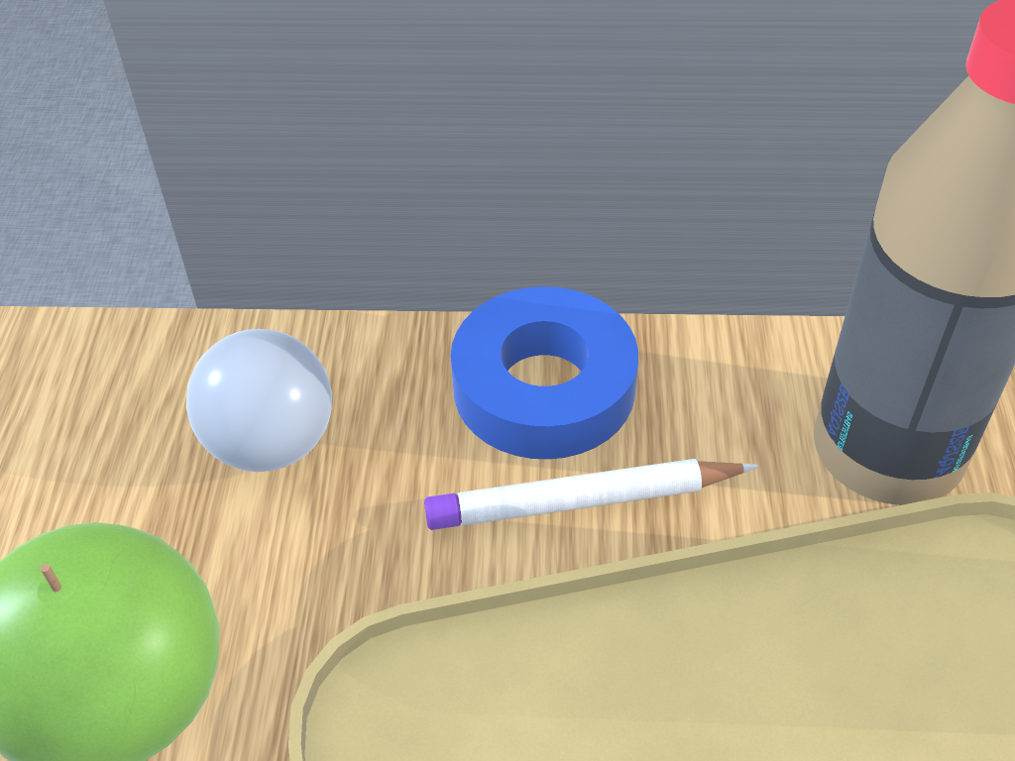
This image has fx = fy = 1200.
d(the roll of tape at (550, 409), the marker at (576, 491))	3.2 centimeters
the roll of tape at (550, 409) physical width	6.6 centimeters
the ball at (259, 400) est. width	4.8 centimeters
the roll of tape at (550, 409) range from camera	42.2 centimeters
